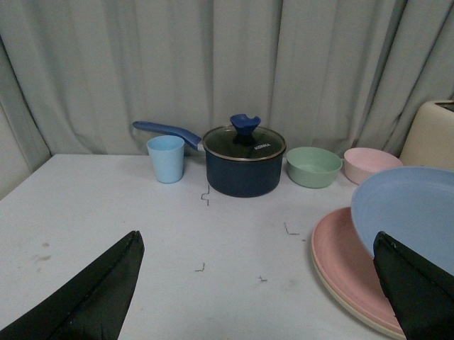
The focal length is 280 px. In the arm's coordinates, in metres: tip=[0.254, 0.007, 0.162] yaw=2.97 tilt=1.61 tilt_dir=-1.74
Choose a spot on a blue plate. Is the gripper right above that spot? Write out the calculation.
Blue plate: pixel (411, 213)
Where the gripper would land: below the picture
Offset right in the picture ≈ 0.243 m
Offset up in the picture ≈ 0.226 m
Picture right, in the arm's axes = (cos(yaw), sin(yaw)) = (cos(2.97), sin(2.97)) = (-0.985, 0.171)
Picture up, in the arm's axes = (-sin(yaw), cos(yaw)) = (-0.171, -0.985)
Move = offset right · picture right + offset up · picture up = 0.243 · (-0.985, 0.171) + 0.226 · (-0.171, -0.985) = (-0.278, -0.181) m
Target = tip + move = (0.254, 0.007) + (-0.278, -0.181) = (-0.024, -0.174) m
Length of the move = √((-0.278)² + (-0.181)²) = 0.332 m
Lined up (within 0.02 m)? 0.332 ≥ 0.02, so no
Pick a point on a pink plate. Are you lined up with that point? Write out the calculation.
Pink plate: pixel (341, 247)
Where the gripper would land: below the picture
Offset right in the picture ≈ 0.175 m
Offset up in the picture ≈ 0.251 m
Picture right, in the arm's axes = (cos(yaw), sin(yaw)) = (cos(2.97), sin(2.97)) = (-0.985, 0.171)
Picture up, in the arm's axes = (-sin(yaw), cos(yaw)) = (-0.171, -0.985)
Move = offset right · picture right + offset up · picture up = 0.175 · (-0.985, 0.171) + 0.251 · (-0.171, -0.985) = (-0.215, -0.217) m
Target = tip + move = (0.254, 0.007) + (-0.215, -0.217) = (0.039, -0.210) m
Length of the move = √((-0.215)² + (-0.217)²) = 0.305 m
Lined up (within 0.02 m)? 0.305 ≥ 0.02, so no
